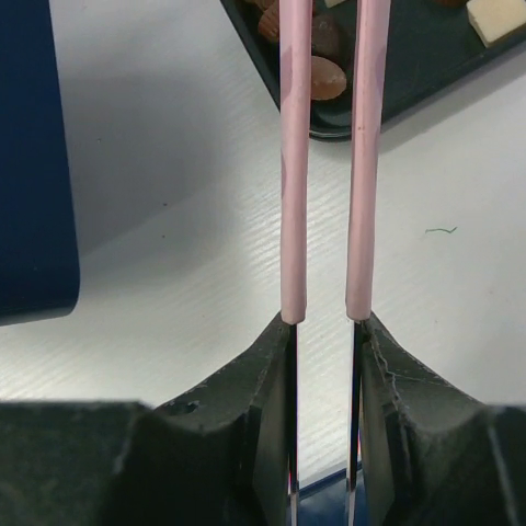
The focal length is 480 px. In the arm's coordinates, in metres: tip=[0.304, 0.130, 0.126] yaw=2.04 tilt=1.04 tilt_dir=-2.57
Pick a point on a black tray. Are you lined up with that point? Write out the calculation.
Black tray: at (437, 52)
Spot straight below the gripper: (367, 325)
Error right in the picture ≈ 0.045 m
Error up in the picture ≈ 0.158 m
Picture right, in the arm's axes = (cos(yaw), sin(yaw)) = (cos(2.04), sin(2.04)) = (-0.452, 0.892)
Picture up, in the arm's axes = (-sin(yaw), cos(yaw)) = (-0.892, -0.452)
Move = error right × picture right + error up × picture up = 0.045 × (-0.452, 0.892) + 0.158 × (-0.892, -0.452) = (-0.161, -0.031) m
Target = tip + move = (0.304, 0.130) + (-0.161, -0.031) = (0.143, 0.099) m
Length of the move = √((-0.161)² + (-0.031)²) = 0.164 m
Lined up (within 0.02 m)? 0.164 ≥ 0.02, so no
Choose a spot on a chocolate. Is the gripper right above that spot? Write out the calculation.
Chocolate: at (328, 77)
Spot straight below the gripper: (367, 325)
Error right in the picture ≈ -0.018 m
Error up in the picture ≈ 0.140 m
Picture right, in the arm's axes = (cos(yaw), sin(yaw)) = (cos(2.04), sin(2.04)) = (-0.452, 0.892)
Picture up, in the arm's axes = (-sin(yaw), cos(yaw)) = (-0.892, -0.452)
Move = error right × picture right + error up × picture up = -0.018 × (-0.452, 0.892) + 0.140 × (-0.892, -0.452) = (-0.117, -0.079) m
Target = tip + move = (0.304, 0.130) + (-0.117, -0.079) = (0.187, 0.051) m
Length of the move = √((-0.117)² + (-0.079)²) = 0.141 m
Lined up (within 0.02 m)? 0.141 ≥ 0.02, so no
